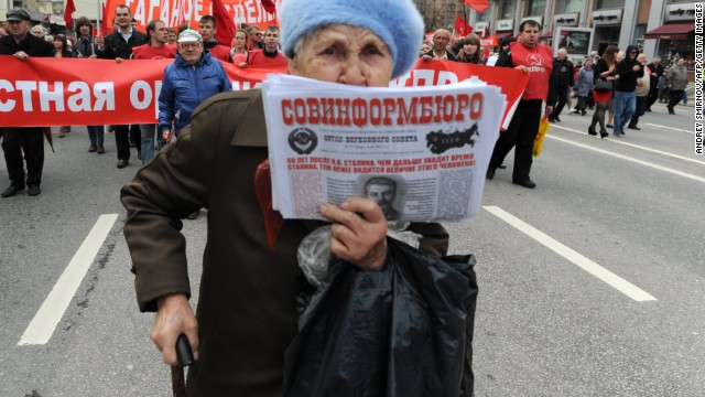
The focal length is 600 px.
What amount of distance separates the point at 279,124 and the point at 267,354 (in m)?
0.58

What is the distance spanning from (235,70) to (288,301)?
683 cm

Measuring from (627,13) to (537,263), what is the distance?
35843 millimetres

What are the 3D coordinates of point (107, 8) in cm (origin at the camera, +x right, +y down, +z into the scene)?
(-450, -349, 1096)

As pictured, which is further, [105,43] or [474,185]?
[105,43]

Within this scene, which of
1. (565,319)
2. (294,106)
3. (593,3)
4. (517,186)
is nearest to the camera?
(294,106)

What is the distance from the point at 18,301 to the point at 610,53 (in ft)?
43.3

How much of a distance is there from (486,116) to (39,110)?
6.83m

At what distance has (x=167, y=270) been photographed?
1.35 m

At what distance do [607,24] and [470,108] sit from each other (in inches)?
1624

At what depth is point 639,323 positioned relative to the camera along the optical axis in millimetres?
3715

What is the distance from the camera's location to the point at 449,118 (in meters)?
1.14

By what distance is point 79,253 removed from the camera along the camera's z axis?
4730 mm

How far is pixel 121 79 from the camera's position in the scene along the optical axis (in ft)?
23.8

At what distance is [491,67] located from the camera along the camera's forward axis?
752 centimetres

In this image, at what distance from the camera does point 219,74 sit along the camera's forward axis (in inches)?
238

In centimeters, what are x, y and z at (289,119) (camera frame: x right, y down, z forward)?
(-12, -15, 114)

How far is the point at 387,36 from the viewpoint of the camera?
132 centimetres

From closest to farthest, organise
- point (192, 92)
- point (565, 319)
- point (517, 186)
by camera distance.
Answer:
point (565, 319), point (192, 92), point (517, 186)

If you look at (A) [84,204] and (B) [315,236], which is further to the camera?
(A) [84,204]

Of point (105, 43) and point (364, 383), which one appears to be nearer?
point (364, 383)

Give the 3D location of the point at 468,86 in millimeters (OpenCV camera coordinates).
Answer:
(216, -207, 1107)

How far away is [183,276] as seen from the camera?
1376 millimetres
